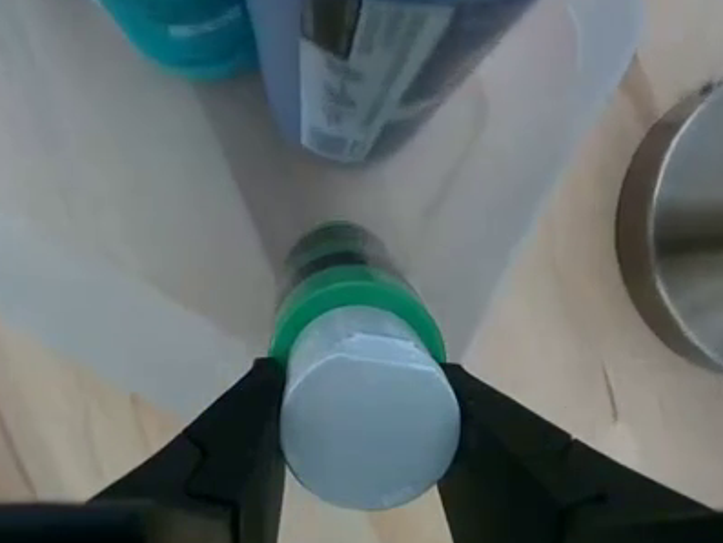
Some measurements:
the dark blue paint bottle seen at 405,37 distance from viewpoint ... 6.9 cm.
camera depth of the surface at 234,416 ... 7.9 cm.
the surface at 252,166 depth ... 18.3 cm.
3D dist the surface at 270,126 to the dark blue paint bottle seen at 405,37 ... 12.0 cm.
